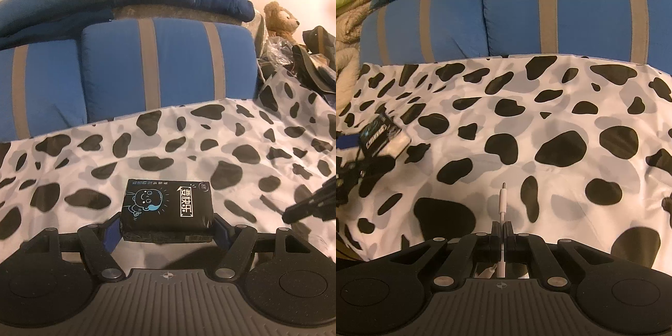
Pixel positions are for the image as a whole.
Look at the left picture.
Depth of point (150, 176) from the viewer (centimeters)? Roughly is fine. Roughly 39 centimeters
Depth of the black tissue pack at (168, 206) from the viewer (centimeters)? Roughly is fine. Roughly 14 centimeters
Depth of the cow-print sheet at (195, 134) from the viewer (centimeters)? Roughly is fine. Roughly 49 centimeters
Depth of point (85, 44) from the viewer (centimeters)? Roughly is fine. Roughly 42 centimeters
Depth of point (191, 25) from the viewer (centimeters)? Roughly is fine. Roughly 48 centimeters
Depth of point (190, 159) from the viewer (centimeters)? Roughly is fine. Roughly 42 centimeters
